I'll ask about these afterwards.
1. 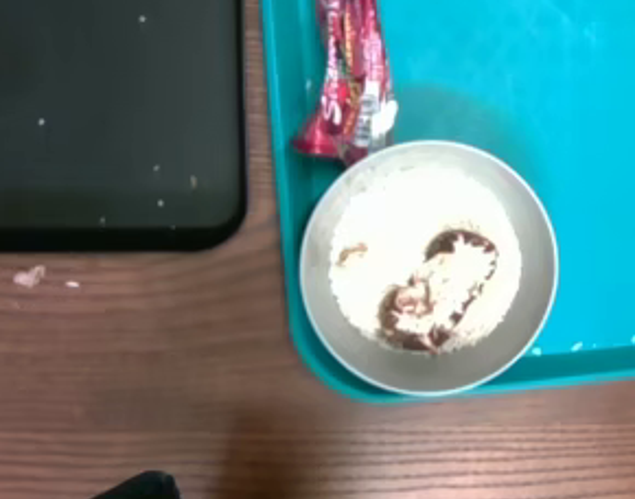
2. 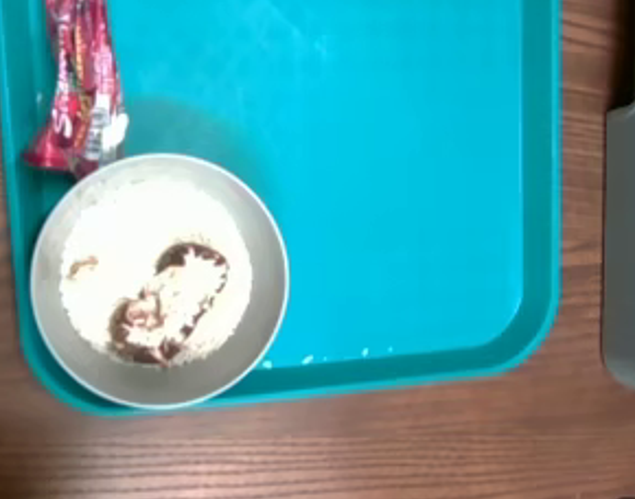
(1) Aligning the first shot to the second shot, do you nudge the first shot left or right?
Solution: Left.
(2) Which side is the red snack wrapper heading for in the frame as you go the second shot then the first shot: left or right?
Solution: Right.
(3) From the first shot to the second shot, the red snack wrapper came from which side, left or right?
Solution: Right.
